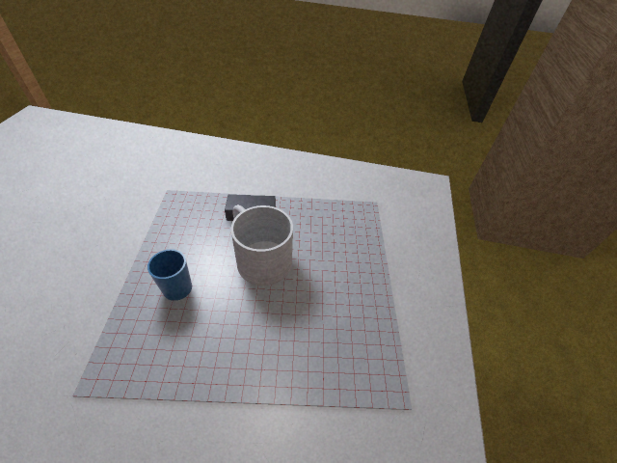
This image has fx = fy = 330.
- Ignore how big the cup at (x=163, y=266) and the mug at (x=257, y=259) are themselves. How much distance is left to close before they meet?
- ~2.4 inches
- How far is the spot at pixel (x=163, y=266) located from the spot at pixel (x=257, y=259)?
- ~5.1 inches
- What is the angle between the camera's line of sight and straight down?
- ~42°
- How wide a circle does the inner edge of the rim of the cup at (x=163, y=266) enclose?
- ~1.6 inches
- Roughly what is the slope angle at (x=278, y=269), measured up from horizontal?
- ~90°
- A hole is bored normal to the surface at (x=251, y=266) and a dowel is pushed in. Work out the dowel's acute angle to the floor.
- ~0°
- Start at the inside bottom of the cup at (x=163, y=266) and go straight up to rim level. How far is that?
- ~2.2 inches
